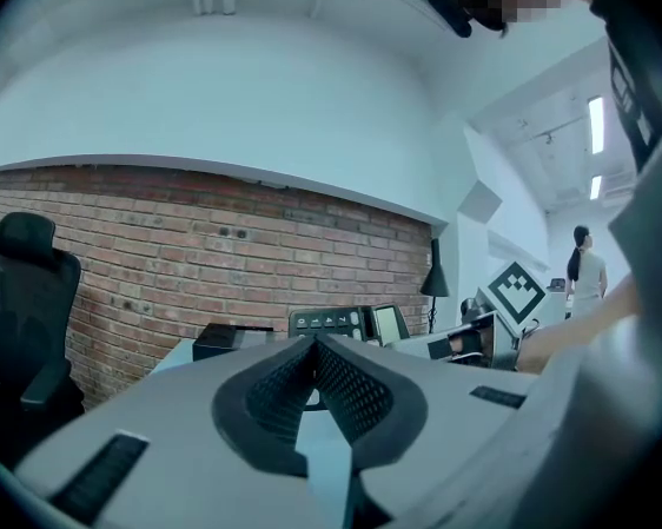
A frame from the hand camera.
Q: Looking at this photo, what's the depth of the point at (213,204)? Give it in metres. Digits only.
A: 0.589
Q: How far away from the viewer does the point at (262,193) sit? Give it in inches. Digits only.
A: 26.3
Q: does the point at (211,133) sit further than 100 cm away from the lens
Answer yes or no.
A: No
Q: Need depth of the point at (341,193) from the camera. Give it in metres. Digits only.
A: 0.708
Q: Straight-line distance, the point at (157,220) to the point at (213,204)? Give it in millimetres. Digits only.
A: 247
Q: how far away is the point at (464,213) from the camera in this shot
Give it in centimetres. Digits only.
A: 91.3
